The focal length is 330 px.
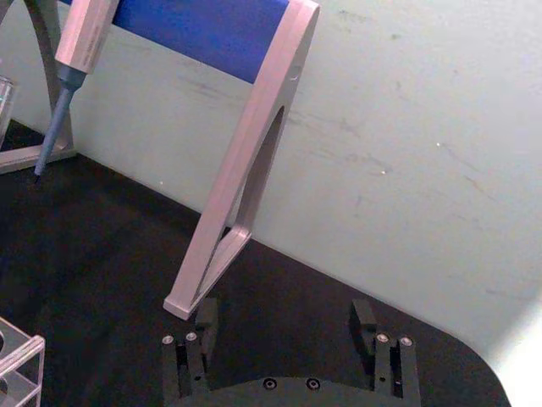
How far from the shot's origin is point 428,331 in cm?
41.0

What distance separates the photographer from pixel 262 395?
97 mm

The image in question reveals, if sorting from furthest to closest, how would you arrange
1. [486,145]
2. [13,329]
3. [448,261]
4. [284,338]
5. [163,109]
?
[163,109] > [448,261] > [486,145] > [284,338] > [13,329]

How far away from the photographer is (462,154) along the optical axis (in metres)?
0.352

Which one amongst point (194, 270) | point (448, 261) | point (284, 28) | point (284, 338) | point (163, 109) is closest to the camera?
point (284, 28)

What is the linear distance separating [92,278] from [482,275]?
16.55 inches

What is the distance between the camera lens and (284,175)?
41.1 cm

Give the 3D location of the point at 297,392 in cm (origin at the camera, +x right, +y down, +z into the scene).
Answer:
(0.9, 5.6, 9.8)

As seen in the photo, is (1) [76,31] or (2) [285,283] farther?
(2) [285,283]

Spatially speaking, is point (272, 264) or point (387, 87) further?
point (272, 264)

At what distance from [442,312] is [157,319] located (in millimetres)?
341

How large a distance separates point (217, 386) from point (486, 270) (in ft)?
1.074

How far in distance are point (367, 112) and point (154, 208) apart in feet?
0.932

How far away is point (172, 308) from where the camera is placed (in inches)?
11.58

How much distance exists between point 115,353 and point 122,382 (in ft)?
0.081

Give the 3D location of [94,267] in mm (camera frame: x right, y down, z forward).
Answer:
(-164, 60, 311)

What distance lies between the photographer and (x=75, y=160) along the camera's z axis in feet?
1.523

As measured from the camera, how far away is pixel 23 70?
0.477 meters

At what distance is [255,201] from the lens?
396 millimetres

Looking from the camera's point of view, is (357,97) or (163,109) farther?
(163,109)

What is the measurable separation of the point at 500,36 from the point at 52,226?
0.475 metres

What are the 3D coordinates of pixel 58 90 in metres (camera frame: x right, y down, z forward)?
(-0.260, -0.140, 0.407)

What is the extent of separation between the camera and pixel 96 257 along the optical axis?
32.4cm
